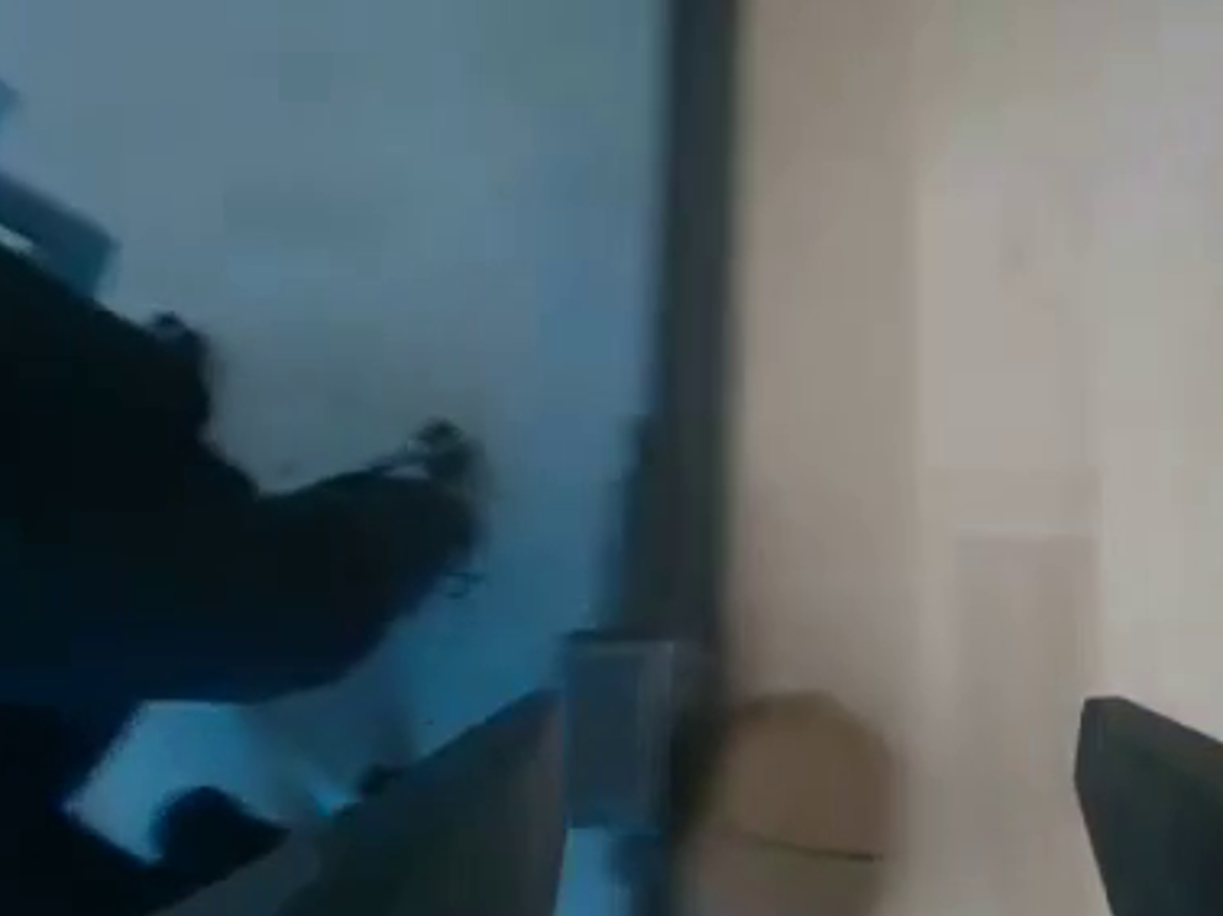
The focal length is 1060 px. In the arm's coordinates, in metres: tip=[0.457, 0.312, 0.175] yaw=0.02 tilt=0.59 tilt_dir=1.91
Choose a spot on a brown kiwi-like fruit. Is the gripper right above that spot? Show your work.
Brown kiwi-like fruit: at (784, 833)
Going straight down, the gripper lands at: (928, 784)
Error right in the image ≈ -0.029 m
Error up in the image ≈ -0.011 m
Image right, in the arm's axes = (cos(yaw), sin(yaw)) = (cos(0.02), sin(0.02)) = (1.000, 0.020)
Image up, in the arm's axes = (-sin(yaw), cos(yaw)) = (-0.020, 1.000)
Move = error right · image right + error up · image up = -0.029 · (1.000, 0.020) + (-0.011) · (-0.020, 1.000) = (-0.029, -0.012) m
Goal = tip + move = (0.457, 0.312) + (-0.029, -0.012) = (0.428, 0.300) m
Length of the move = √((-0.029)² + (-0.012)²) = 0.031 m
Lined up (within 0.02 m)? 0.031 ≥ 0.02, so no
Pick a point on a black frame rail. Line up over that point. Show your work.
Black frame rail: at (674, 386)
Going straight down, the gripper lands at: (928, 784)
Error right in the image ≈ -0.069 m
Error up in the image ≈ 0.112 m
Image right, in the arm's axes = (cos(yaw), sin(yaw)) = (cos(0.02), sin(0.02)) = (1.000, 0.020)
Image up, in the arm's axes = (-sin(yaw), cos(yaw)) = (-0.020, 1.000)
Move = error right · image right + error up · image up = -0.069 · (1.000, 0.020) + 0.112 · (-0.020, 1.000) = (-0.071, 0.111) m
Goal = tip + move = (0.457, 0.312) + (-0.071, 0.111) = (0.386, 0.423) m
Length of the move = √((-0.071)² + 0.111²) = 0.132 m
Lined up before moving (within 0.02 m)? 0.132 ≥ 0.02, so no
